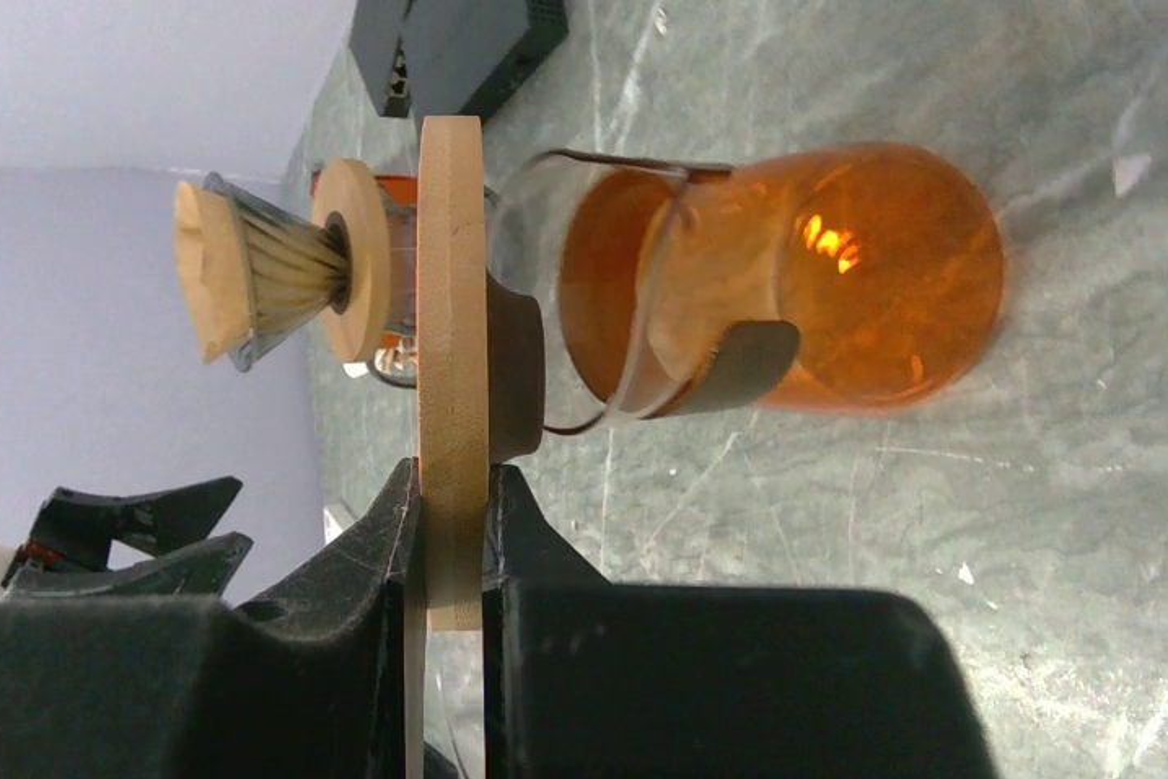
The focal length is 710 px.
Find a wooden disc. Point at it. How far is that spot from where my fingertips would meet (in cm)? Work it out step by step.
Where the fingertips would meet: pixel (469, 477), depth: about 14.9 cm
Wooden disc: pixel (452, 292), depth: about 11.8 cm
Forward = object depth - fingertip depth = 11.8 - 14.9 = -3.1 cm
Right of the fingertips: about -0.2 cm
Down from the fingertips: about -3.5 cm
Straight-line distance = sqrt(forward^2 + right^2 + down^2) = sqrt((-3.1)^2 + (-0.2)^2 + (-3.5)^2) = 4.7 cm
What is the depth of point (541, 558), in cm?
9.0
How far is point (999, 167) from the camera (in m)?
0.202
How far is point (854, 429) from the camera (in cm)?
25.1
